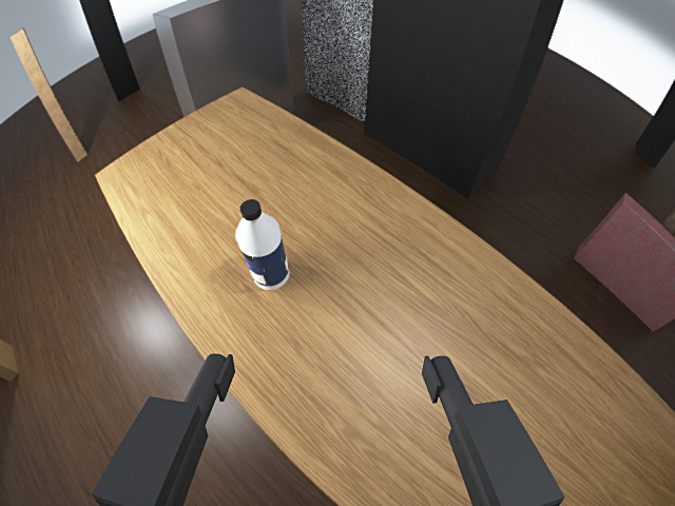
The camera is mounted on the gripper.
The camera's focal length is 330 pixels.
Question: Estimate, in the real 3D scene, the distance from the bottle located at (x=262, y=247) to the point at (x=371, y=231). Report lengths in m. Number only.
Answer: 0.264

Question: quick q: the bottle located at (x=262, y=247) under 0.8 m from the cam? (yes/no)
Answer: yes

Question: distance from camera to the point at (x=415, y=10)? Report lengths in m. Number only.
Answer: 1.054

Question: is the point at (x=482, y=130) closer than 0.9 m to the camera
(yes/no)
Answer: no

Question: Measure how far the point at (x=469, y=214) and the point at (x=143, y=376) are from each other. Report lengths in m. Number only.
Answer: 1.575

